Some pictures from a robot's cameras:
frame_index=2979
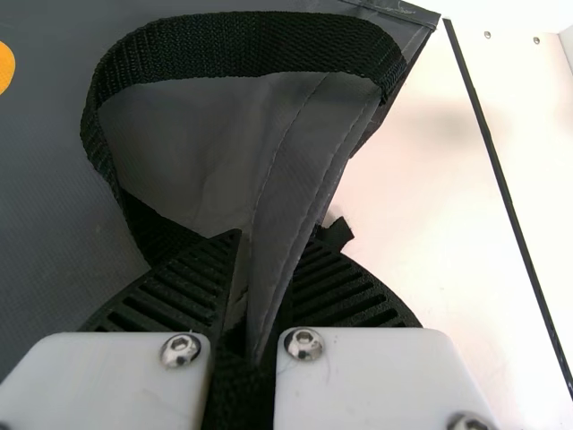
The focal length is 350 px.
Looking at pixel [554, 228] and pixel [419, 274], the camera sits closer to pixel [419, 274].
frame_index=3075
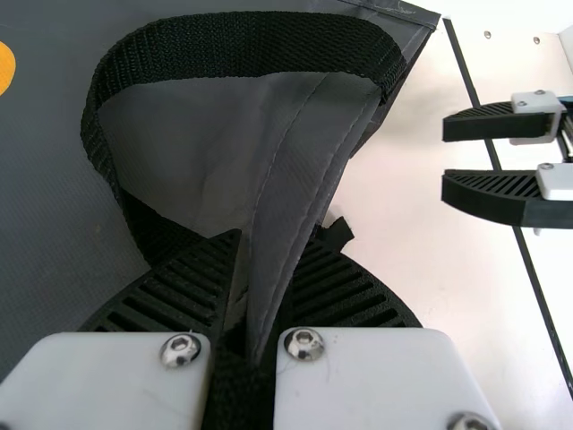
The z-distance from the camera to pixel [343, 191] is 0.373 m.
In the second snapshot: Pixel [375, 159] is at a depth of 0.402 m.
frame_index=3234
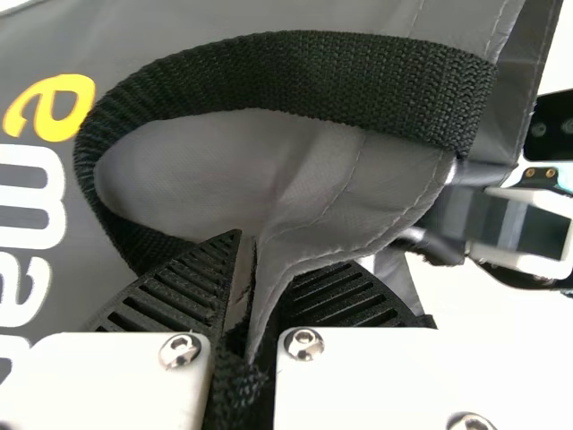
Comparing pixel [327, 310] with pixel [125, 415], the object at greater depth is pixel [327, 310].
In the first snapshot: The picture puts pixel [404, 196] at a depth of 0.407 m.
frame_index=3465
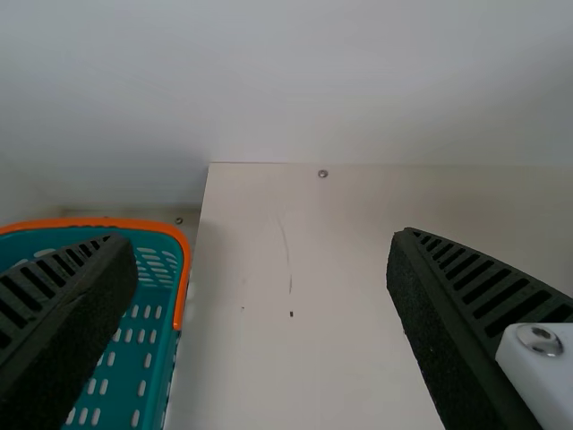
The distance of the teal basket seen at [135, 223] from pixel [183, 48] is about 0.214 m.
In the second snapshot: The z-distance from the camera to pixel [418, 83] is 0.462 m.
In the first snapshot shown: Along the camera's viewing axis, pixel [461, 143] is 0.470 m out.
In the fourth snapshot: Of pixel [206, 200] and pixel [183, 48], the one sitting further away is pixel [206, 200].
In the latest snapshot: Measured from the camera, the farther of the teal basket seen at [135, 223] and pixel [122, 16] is the teal basket seen at [135, 223].
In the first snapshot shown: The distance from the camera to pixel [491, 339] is 0.414 m.
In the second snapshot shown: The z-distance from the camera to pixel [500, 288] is 0.439 m.
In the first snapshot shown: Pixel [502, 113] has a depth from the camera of 0.526 m.
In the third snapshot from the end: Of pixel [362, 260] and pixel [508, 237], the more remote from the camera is pixel [508, 237].
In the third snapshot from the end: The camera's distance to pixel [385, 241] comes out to 0.381 m.
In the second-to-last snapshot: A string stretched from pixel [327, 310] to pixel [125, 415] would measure 0.050 m.
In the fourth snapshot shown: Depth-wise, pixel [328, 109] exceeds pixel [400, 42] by 0.078 m.
